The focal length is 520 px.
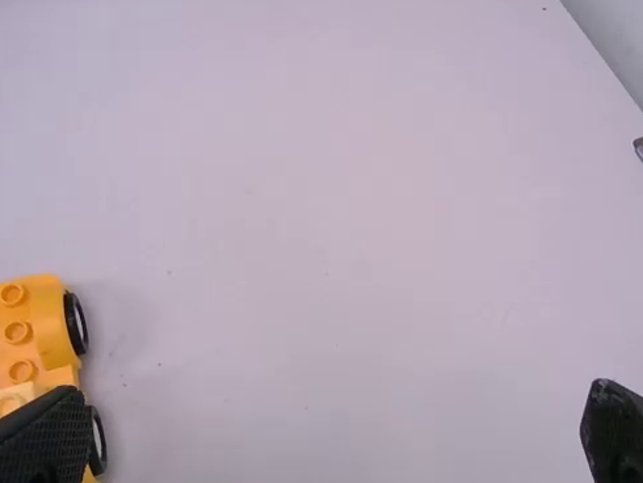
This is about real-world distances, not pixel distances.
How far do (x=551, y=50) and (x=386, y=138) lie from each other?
0.165 meters

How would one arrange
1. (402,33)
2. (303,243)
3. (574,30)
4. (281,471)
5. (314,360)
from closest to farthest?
(281,471), (314,360), (303,243), (402,33), (574,30)

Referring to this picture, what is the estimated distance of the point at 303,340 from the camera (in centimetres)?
25.2

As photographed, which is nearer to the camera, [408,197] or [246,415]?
[246,415]

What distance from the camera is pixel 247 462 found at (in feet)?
0.744

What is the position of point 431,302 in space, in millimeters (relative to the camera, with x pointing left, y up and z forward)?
(-58, -32, 273)

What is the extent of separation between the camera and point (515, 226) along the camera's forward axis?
303 mm

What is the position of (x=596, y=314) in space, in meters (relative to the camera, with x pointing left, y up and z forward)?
(-0.157, -0.042, 0.291)

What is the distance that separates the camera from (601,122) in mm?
353

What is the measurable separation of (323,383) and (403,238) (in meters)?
0.091

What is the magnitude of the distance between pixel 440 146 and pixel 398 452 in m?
0.177

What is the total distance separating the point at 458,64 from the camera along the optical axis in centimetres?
34.5

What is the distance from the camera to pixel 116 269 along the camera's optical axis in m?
0.247

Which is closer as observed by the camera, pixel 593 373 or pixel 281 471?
pixel 281 471

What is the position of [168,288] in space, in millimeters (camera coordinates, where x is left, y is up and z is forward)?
(73, -22, 249)

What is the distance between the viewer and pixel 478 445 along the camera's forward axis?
0.249 meters

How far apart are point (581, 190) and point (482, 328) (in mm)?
124

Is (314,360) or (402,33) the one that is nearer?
(314,360)

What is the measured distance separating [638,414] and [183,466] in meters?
0.192

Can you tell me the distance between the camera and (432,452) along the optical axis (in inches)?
9.60

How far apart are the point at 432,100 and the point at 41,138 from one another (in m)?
0.228

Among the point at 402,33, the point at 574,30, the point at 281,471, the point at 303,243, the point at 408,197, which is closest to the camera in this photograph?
the point at 281,471

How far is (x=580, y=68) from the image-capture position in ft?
1.214
